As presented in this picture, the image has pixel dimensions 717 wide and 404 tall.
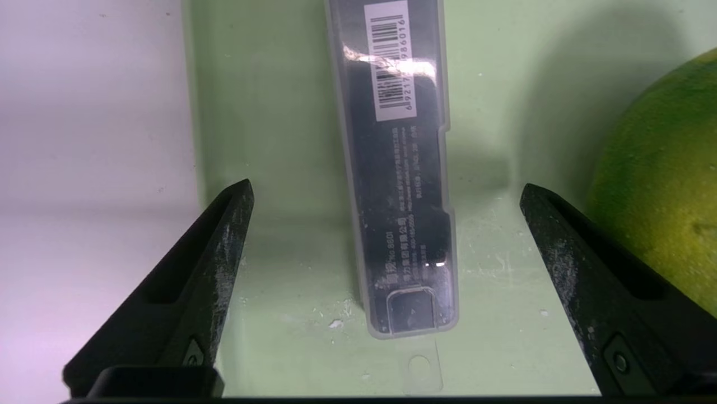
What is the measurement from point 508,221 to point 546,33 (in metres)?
0.069

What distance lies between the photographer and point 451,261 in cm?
13.4

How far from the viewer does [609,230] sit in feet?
0.345

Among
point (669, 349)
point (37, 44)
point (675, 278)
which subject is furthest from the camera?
point (37, 44)

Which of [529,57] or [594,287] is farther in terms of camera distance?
[529,57]

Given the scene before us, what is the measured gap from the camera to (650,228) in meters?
0.094

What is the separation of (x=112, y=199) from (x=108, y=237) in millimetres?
16

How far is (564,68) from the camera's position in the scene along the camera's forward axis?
12.8 cm

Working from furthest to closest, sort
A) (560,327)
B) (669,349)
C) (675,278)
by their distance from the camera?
(560,327)
(675,278)
(669,349)

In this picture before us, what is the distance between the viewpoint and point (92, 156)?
0.435 feet

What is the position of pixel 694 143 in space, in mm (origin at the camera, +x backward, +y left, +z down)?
(-88, -83, -15)

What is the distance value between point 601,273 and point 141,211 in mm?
151

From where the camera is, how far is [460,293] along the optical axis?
0.151 m

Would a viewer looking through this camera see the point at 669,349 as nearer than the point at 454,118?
Yes

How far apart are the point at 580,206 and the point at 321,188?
0.102 m

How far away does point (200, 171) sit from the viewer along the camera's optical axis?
0.445 ft

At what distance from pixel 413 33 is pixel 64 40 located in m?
0.118

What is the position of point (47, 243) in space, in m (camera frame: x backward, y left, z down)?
(-0.141, 0.122, 0.015)

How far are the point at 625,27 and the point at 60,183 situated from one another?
0.213 metres

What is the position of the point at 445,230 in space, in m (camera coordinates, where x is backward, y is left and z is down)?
(-0.129, -0.031, 0.009)

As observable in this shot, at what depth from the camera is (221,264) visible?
9.3 cm

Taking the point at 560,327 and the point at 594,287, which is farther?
the point at 560,327

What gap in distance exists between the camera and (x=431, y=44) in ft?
0.370
